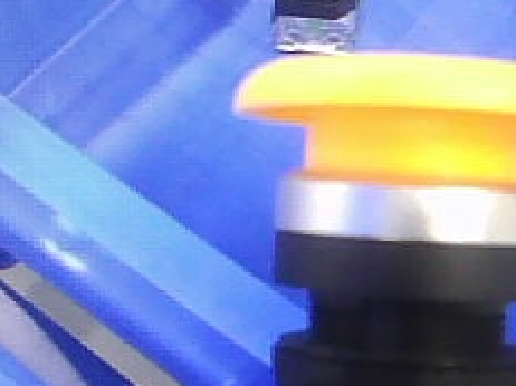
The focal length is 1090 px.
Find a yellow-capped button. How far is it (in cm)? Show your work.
Location: (389, 117)
Endpoints: (418, 180), (421, 53)
Size in pixels = √((421 - 418)² + (180 - 53)²) = 127 px
True size ≈ 1.2 cm
Depth = focal length · true size / size in pixels = 1090 · 1.2 / 127 = 10.3 cm
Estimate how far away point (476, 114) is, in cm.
10.2
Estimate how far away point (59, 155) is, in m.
0.257
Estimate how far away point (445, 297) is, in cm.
10.2
